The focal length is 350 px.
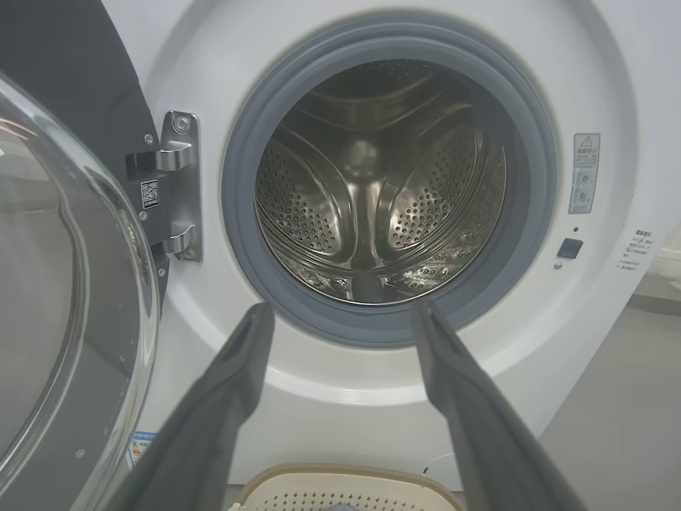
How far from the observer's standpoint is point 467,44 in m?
0.26

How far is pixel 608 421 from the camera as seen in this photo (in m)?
0.76

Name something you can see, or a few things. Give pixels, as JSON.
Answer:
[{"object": "door", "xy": [5, 284]}]

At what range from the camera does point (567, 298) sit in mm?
384

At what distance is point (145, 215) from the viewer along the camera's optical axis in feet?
0.81

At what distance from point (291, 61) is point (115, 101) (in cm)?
12.6

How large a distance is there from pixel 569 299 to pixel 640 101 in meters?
0.21

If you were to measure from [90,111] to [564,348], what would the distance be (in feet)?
1.61

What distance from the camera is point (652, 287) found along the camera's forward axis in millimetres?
1228

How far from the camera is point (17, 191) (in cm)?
16.8

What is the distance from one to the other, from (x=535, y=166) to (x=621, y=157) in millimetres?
81

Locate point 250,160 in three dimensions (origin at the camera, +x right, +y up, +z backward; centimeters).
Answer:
(-7.5, 8.0, -29.4)

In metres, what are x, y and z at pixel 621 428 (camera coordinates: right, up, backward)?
(0.621, -0.383, -0.740)

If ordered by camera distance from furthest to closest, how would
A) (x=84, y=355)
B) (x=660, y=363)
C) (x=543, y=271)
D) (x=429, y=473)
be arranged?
1. (x=660, y=363)
2. (x=429, y=473)
3. (x=543, y=271)
4. (x=84, y=355)

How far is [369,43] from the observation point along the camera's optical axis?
10.10 inches

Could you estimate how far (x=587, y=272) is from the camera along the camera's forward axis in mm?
367

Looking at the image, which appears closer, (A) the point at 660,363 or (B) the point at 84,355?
(B) the point at 84,355

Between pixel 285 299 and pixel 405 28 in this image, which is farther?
pixel 285 299
